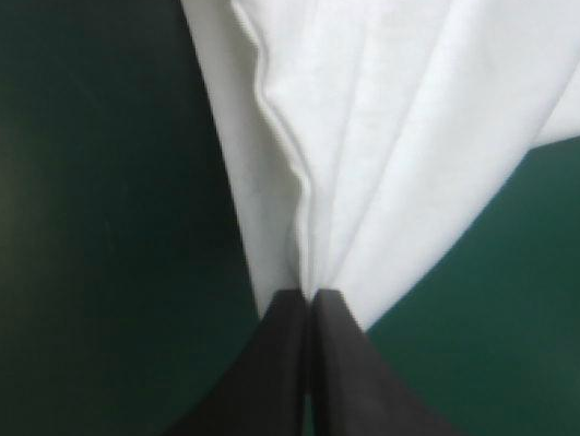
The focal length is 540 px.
distance from camera to point (465, 407), in centimeters?
21.4 cm
I'd like the distance from the camera to point (125, 87). Give it in centimeters.
16.0 cm
am i right that point (127, 260) is further from camera than point (549, 309)
Yes or no?
no
Compute the depth of point (132, 381) in camera coordinates. Give it in centimeters.
18.4 cm
which is deeper point (47, 49) or point (339, 343)
point (47, 49)
Point (127, 260) from point (125, 87), distance, in centimeters?
5.4 cm
What's the as-the-crow-flies distance from point (132, 381) to point (47, 49), in centimeters?
10.7 cm
